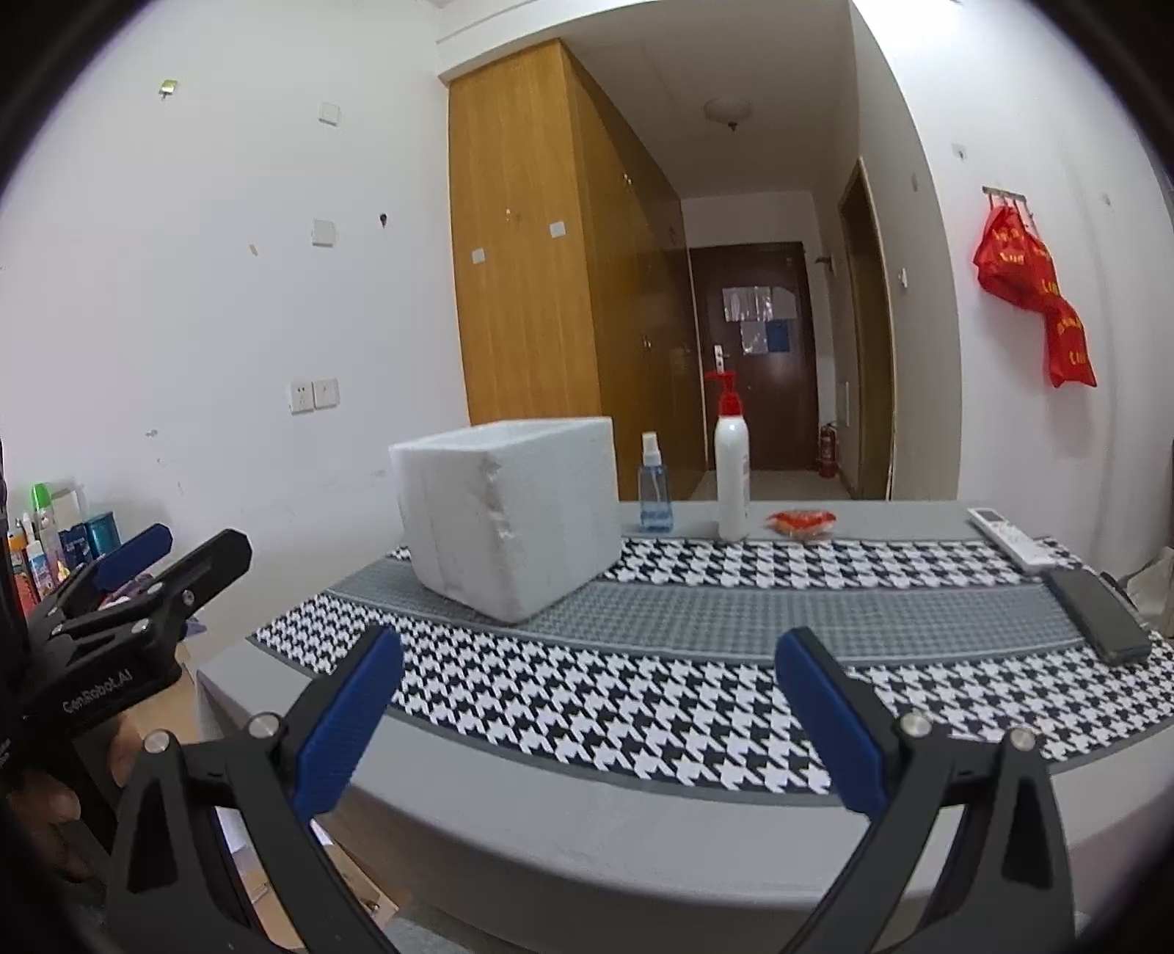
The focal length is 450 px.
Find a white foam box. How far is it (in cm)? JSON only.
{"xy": [507, 508], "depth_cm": 36.6}
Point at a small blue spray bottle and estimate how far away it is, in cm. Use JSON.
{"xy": [654, 478], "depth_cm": 56.9}
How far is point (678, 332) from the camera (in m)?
3.004
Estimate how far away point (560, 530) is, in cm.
41.8
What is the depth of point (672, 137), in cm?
223.4
